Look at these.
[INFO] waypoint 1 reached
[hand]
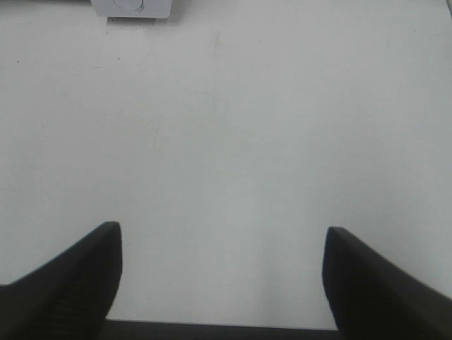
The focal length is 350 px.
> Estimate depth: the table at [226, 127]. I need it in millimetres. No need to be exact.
394
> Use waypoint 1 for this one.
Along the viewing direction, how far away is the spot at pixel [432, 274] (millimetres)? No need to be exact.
329
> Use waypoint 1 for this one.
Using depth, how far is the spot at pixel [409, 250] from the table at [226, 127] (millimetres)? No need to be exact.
219
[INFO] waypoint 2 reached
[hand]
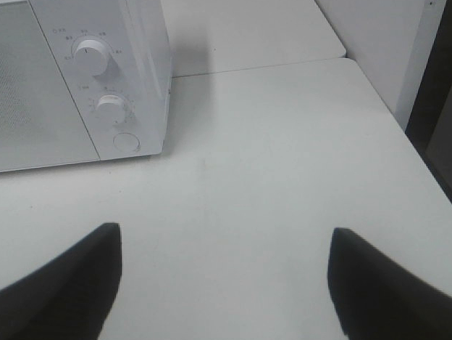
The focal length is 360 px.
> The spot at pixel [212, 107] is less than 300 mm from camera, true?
No.
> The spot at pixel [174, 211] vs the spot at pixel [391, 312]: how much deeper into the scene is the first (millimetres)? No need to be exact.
398
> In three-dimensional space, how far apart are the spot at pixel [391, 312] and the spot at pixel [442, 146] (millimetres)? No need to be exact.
1423
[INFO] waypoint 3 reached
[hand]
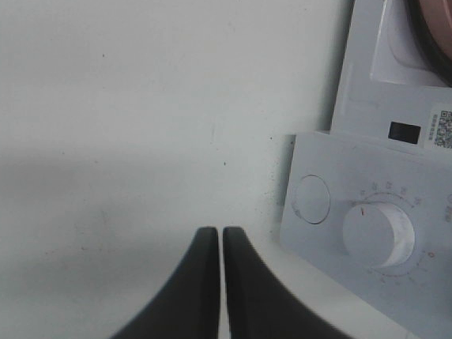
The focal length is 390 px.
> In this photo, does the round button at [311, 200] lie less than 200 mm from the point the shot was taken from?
No.
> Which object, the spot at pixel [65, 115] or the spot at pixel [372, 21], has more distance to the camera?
spot at pixel [372, 21]
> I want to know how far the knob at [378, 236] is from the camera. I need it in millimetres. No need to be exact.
221
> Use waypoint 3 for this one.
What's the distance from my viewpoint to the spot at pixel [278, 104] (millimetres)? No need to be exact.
306
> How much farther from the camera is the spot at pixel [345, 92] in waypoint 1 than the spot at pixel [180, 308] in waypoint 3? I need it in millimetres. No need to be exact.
336
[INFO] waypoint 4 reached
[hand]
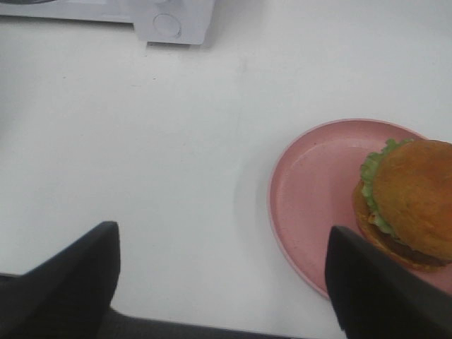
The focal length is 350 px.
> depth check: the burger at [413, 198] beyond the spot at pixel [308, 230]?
No.
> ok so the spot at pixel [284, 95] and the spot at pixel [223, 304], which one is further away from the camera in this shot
spot at pixel [284, 95]
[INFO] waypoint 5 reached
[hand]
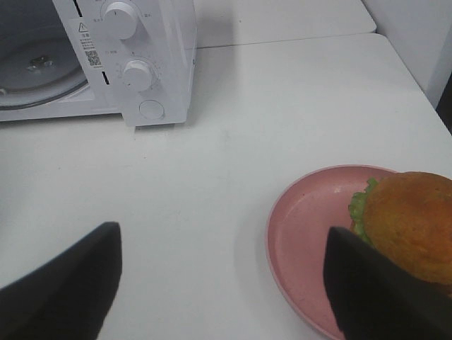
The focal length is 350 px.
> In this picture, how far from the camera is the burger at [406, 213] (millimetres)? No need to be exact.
310
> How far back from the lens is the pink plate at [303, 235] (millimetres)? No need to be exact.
393
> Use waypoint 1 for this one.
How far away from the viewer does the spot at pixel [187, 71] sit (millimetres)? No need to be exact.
424
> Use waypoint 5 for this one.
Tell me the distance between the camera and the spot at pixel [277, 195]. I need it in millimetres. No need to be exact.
441
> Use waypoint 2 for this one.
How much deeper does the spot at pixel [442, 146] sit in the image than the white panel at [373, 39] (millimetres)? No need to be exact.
687
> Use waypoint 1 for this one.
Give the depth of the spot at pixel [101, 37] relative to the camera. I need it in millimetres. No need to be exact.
446
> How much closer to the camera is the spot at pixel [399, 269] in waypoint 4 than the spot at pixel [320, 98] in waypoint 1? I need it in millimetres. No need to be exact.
316
